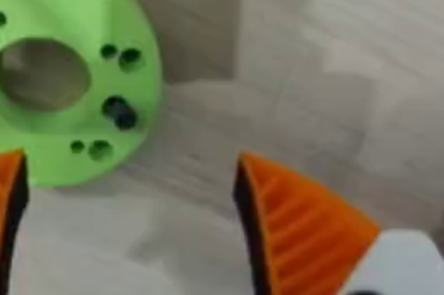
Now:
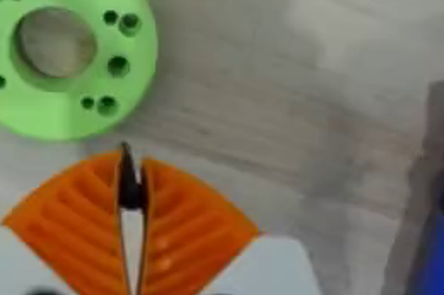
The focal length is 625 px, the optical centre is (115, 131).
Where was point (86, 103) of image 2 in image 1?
[75, 146]
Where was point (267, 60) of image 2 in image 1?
[290, 112]
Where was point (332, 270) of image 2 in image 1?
out of view
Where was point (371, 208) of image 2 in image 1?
hidden
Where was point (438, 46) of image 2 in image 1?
out of view
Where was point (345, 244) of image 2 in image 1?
out of view
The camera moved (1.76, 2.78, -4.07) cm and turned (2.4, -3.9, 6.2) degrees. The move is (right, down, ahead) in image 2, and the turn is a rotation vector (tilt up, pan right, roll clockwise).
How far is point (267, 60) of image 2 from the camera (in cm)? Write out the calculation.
In image 1: (290, 112)
Lens distortion: small
Without the rotation = (290, 112) rotated by (-2.4, 3.9, -6.2) degrees = (335, 117)
Parallax in x = 335 - 267 = 68 px
Pixels from centre = 335 - 115 = 220 px
Depth = (focal length · move right - pixels from centre · move ahead) / parallax = (625 · 1.76 - 220 · (-4.07)) / 68 = (1100 - (-895.4)) / 68 = 1995.4 / 68 = 29.3 cm
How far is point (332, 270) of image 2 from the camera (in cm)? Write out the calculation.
In image 1: out of view, so can't triangulate
Depth ≈ 34.3 cm
